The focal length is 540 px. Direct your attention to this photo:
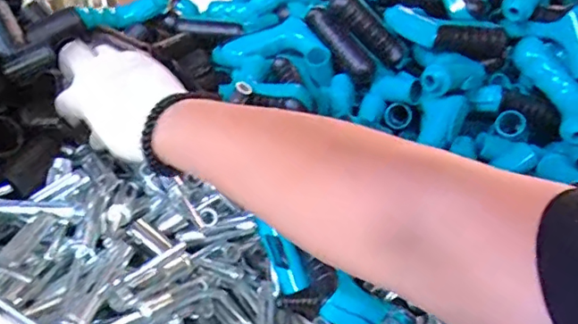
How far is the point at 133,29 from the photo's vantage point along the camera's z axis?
73.7 cm

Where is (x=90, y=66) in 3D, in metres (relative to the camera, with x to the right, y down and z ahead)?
(-0.172, -0.083, 0.479)

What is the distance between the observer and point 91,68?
0.48 m

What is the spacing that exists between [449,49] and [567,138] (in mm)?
167

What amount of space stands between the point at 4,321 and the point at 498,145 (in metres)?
0.51

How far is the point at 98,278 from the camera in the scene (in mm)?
418

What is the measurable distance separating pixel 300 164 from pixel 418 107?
0.33 meters

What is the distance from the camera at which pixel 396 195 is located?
0.28 m

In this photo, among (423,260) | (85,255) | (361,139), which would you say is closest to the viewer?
(423,260)

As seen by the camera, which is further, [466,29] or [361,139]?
[466,29]

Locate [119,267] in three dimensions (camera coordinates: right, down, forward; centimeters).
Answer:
(-13.3, 8.3, 42.6)

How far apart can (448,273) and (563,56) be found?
0.48 m

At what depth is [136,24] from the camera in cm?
73.9

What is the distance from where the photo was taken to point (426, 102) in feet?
2.00

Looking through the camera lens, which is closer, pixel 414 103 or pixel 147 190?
pixel 147 190

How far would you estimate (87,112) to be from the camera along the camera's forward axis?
466 mm

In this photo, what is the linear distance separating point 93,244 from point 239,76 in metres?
0.29

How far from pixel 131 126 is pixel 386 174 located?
26.2 cm

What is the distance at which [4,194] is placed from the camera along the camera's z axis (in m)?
0.46

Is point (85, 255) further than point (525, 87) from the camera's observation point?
No

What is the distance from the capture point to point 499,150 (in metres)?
0.61

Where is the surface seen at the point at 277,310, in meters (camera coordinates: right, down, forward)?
(-0.011, 0.144, 0.522)

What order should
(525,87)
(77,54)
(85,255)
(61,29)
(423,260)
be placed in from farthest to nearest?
(525,87)
(61,29)
(77,54)
(85,255)
(423,260)
